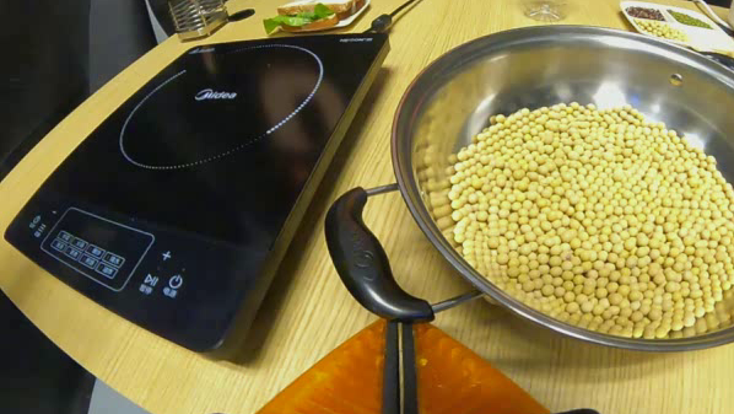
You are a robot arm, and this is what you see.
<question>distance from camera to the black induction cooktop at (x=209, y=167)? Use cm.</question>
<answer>roughly 25.6 centimetres</answer>
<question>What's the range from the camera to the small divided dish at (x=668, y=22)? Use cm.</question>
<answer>roughly 37.2 centimetres</answer>
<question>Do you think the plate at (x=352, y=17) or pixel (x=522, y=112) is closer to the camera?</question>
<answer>pixel (x=522, y=112)</answer>
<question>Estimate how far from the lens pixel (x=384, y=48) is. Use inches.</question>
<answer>roughly 13.3 inches</answer>
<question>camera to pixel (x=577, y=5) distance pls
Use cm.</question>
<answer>roughly 46.7 centimetres</answer>
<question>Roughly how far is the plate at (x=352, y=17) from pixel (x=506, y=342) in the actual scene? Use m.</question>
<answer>roughly 0.498 metres</answer>
